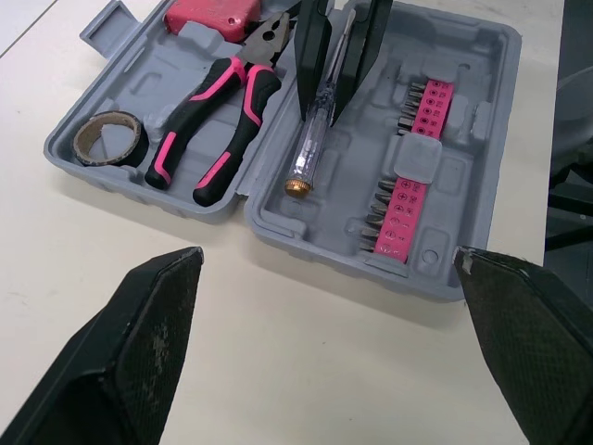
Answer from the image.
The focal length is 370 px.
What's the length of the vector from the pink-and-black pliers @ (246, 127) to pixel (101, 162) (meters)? 0.087 m
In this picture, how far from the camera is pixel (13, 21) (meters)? 0.292 m
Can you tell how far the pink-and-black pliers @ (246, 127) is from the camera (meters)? 0.214 m
